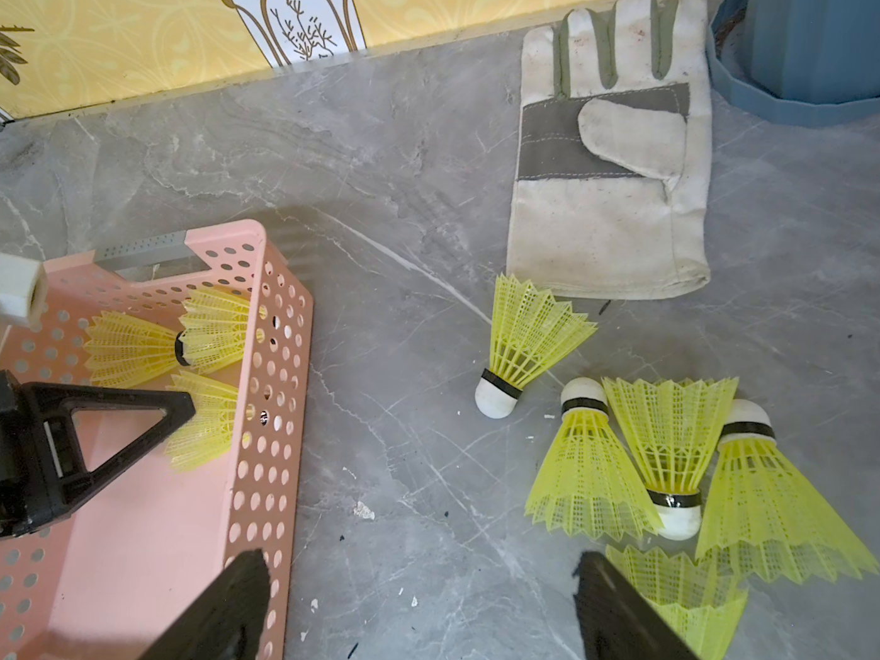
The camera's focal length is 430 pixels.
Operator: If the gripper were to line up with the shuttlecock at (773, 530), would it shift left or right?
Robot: Right.
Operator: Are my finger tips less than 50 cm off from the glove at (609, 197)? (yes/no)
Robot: Yes.
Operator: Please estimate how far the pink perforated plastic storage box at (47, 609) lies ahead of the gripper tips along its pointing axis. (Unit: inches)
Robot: About 5.0 in.
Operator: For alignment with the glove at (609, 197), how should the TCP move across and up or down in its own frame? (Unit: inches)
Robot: Right by 5.6 in, then up by 1.3 in.
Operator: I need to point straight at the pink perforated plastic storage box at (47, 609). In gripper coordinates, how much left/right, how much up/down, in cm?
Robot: Left by 26.7 cm, then down by 21.8 cm.
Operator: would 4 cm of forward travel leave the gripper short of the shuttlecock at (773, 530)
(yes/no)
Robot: Yes.
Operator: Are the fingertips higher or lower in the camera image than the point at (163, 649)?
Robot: Higher.
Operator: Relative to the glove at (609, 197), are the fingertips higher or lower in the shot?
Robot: Lower.
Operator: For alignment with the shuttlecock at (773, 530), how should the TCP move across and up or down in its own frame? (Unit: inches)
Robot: Right by 6.1 in, then down by 2.5 in.
